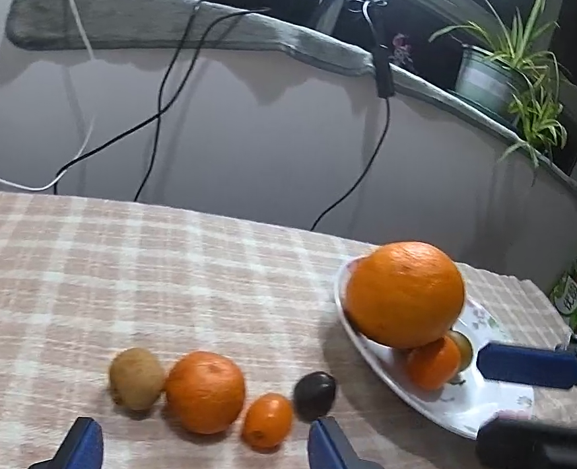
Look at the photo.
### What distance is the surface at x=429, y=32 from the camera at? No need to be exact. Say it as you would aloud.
one hundred twenty-three centimetres

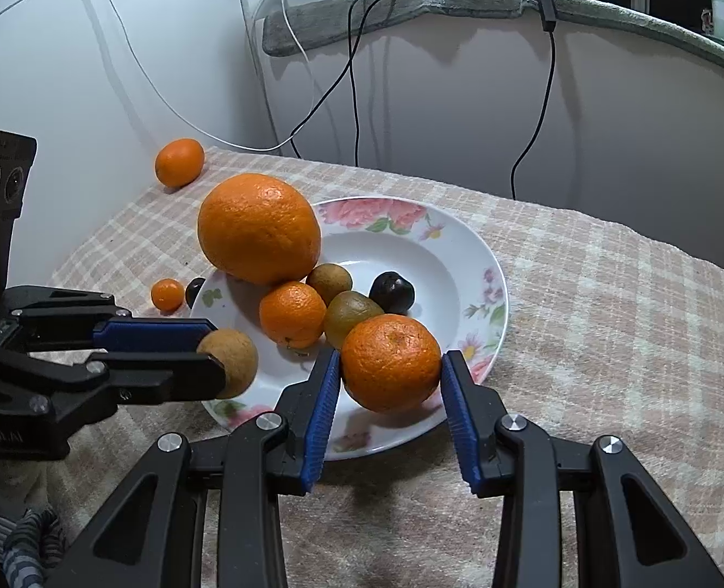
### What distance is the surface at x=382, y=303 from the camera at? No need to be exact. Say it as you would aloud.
nineteen centimetres

